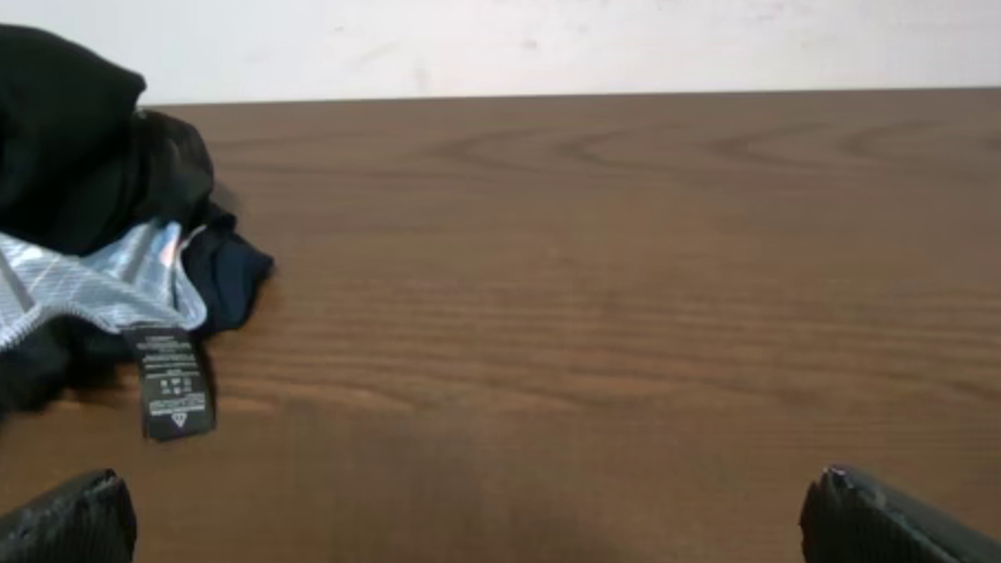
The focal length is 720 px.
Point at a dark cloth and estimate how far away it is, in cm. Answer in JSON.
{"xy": [225, 265], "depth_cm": 36.4}
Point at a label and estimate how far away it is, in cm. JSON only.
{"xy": [174, 396], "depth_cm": 30.1}
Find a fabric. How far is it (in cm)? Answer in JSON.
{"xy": [14, 284], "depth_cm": 27.9}
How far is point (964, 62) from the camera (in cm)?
58.4
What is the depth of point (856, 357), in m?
0.336
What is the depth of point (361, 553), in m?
0.259
